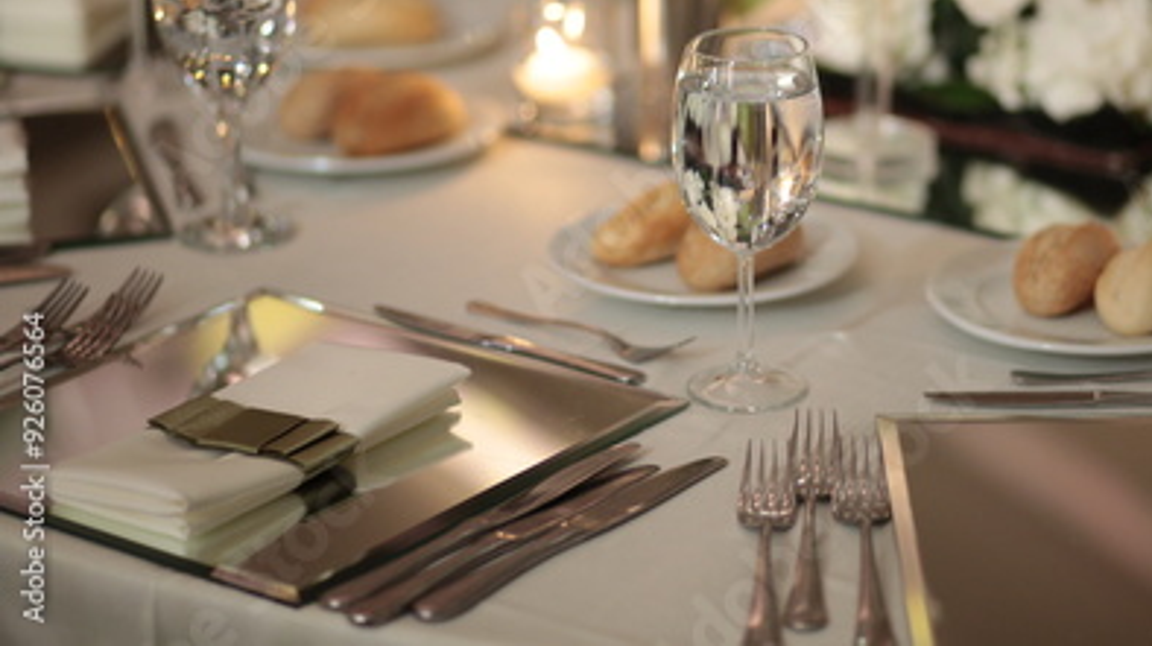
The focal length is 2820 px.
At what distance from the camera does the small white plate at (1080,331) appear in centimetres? Looks like 152 cm.
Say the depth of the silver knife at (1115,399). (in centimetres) I'd estimate 143 cm.
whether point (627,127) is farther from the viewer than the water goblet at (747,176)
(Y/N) Y
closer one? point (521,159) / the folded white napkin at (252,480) The folded white napkin at (252,480) is closer to the camera.
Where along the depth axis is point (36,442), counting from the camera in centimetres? The depth is 138 cm.
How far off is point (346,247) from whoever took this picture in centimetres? Somewhere near 169 cm.
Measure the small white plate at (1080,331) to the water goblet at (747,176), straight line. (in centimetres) Roughly 23 cm in a straight line.
